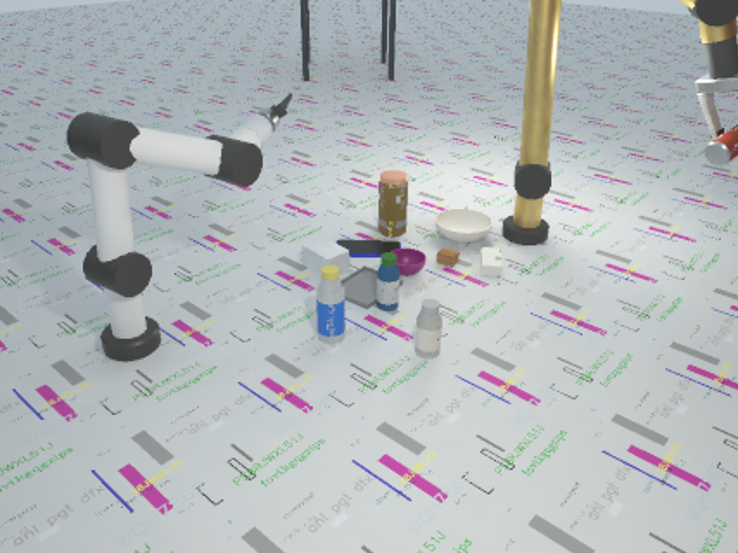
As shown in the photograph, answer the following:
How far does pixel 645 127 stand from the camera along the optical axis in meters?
2.287

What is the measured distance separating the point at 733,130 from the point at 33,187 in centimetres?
171.1

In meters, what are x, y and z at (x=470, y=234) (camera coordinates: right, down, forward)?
(0.227, -0.095, 1.442)

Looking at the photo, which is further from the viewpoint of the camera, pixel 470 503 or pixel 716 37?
pixel 716 37

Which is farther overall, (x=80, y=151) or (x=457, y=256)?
(x=457, y=256)

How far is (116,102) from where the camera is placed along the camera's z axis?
8.218 feet

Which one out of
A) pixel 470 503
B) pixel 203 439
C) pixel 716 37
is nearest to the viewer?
pixel 470 503

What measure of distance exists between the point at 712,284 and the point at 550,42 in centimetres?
59.6

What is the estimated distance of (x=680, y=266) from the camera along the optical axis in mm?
1399

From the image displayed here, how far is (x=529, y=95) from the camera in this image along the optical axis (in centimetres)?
133.8

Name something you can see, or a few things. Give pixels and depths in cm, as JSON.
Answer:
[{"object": "bowl", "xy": [464, 223], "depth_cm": 155.1}, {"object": "can", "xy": [731, 144], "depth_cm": 127.5}, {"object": "bottle", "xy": [330, 306], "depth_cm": 110.4}, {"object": "phone", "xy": [369, 247], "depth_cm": 144.2}]

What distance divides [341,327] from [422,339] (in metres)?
0.146

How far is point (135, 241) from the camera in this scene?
4.849ft

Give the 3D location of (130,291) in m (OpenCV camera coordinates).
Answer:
(-0.384, 0.023, 1.037)

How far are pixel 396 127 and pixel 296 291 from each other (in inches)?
44.89

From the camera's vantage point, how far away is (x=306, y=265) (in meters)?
1.376

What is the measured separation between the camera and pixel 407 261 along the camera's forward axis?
4.546 feet

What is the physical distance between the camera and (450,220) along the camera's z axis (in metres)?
1.550
